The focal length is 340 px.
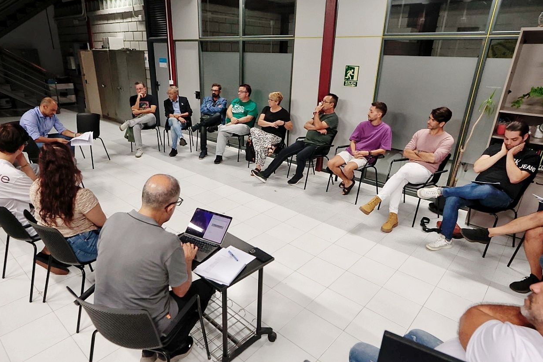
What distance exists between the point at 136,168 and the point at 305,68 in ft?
10.1

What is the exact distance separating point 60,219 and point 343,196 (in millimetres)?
3417

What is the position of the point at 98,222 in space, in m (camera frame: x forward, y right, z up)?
(2.31, -1.22, -0.30)

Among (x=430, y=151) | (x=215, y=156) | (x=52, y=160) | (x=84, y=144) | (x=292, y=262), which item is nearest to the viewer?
(x=52, y=160)

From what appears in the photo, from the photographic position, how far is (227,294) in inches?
103

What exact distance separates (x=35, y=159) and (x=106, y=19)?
18.4ft

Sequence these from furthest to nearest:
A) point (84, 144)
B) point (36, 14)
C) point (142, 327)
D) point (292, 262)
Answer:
point (36, 14), point (84, 144), point (292, 262), point (142, 327)

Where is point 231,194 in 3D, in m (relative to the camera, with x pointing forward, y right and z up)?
(4.51, -0.54, -0.19)

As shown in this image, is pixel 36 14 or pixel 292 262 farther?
pixel 36 14

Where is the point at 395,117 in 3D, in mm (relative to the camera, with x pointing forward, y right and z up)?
(4580, 1637, 833)

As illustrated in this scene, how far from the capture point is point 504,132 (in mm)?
3448

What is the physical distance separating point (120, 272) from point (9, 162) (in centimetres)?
179

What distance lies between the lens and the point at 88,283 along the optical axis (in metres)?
2.62

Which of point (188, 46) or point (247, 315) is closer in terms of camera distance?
point (247, 315)

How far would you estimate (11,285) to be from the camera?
258 cm

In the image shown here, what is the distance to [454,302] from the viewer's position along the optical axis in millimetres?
2658

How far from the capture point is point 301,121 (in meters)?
5.49

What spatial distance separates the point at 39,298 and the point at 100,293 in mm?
1361

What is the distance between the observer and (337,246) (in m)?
3.38

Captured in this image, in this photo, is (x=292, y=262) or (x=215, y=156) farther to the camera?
(x=215, y=156)

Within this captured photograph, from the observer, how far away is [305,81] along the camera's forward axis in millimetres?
5261

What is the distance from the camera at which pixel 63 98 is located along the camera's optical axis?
10121 mm

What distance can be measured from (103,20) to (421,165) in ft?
27.6
